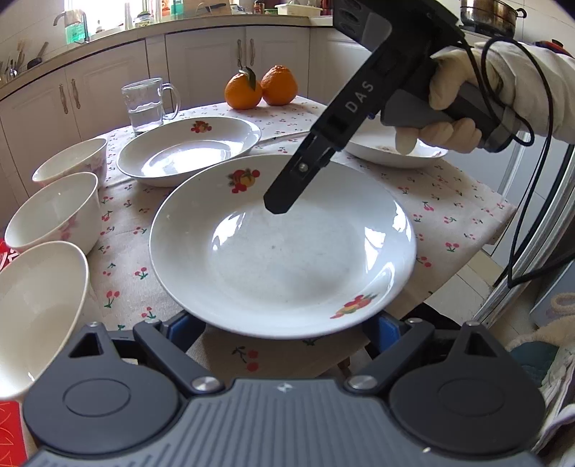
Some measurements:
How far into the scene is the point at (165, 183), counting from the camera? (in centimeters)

24.4 cm.

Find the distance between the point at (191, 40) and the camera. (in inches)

34.0 in.

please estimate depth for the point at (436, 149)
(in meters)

0.319 m.

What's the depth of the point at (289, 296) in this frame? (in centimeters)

15.8 cm.

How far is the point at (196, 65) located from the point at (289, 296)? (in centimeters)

120.8 cm.

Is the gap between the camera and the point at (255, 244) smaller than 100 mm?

Nope.

